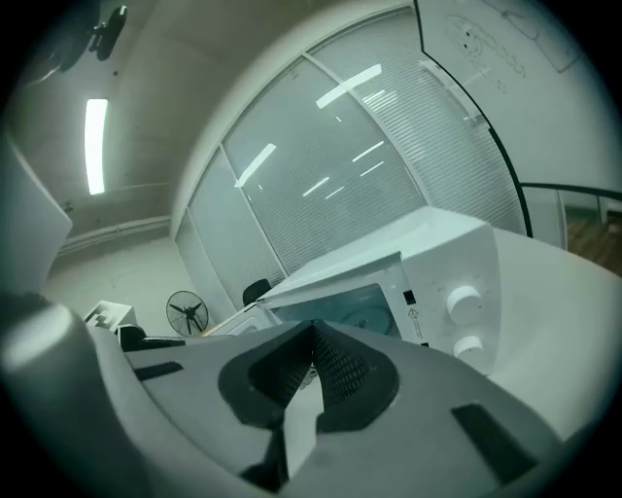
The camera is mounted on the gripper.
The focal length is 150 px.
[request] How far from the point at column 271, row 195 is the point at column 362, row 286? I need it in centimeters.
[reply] roughly 101.6 cm
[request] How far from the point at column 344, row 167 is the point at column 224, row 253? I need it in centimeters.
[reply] roughly 143.6 cm
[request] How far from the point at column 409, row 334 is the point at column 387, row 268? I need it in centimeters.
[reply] roughly 11.6 cm
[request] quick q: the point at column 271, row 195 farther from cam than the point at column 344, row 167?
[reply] yes
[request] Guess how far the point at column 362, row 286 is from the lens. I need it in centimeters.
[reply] roughly 19.4 cm
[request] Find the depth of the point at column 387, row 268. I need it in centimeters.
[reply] roughly 16.9 cm
